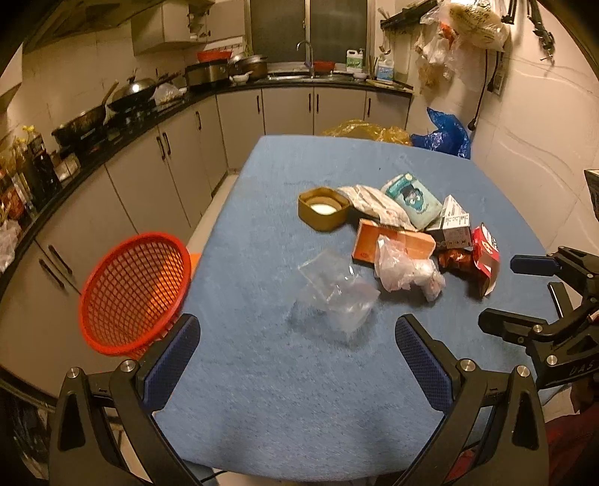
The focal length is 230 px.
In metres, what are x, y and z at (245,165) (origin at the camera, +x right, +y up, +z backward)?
(-0.116, 0.183, -0.476)

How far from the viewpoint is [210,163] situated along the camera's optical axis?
1.524 meters

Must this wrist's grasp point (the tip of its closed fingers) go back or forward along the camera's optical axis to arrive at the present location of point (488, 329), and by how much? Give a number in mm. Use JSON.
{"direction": "back", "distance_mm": 36}

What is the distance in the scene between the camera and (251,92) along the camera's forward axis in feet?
4.458

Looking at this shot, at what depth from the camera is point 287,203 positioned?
1.228ft

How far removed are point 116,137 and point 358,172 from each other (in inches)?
38.52

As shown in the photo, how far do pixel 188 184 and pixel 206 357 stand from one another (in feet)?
4.254

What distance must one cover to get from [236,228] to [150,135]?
915 mm

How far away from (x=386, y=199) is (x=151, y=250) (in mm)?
378

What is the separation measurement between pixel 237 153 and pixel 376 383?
190.1cm

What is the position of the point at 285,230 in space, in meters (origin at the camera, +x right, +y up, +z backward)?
(-0.018, 0.026, -0.329)

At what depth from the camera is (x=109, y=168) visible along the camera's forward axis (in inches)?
24.09

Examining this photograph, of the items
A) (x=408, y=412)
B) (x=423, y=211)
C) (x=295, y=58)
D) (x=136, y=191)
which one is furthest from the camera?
(x=295, y=58)

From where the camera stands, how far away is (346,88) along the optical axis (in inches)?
51.12

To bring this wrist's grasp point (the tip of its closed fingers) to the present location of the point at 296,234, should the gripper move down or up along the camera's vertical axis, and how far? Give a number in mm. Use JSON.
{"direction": "up", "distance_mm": 55}

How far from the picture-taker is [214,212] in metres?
1.541

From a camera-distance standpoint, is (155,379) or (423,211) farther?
(423,211)

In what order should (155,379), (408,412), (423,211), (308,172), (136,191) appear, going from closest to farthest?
(155,379)
(408,412)
(423,211)
(308,172)
(136,191)

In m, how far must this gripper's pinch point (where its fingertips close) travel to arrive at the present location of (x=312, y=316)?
0.114

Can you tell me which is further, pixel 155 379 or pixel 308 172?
pixel 308 172

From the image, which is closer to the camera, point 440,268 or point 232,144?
point 440,268

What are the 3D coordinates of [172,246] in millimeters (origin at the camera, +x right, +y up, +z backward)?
(-194, 2, -316)

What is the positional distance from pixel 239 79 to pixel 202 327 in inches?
71.92

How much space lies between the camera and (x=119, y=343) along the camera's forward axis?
0.869ft

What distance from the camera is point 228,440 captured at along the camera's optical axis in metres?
0.145

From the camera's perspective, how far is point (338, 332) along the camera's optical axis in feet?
0.736

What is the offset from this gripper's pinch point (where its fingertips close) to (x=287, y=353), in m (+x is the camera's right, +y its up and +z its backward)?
(-0.010, -0.068, -0.078)
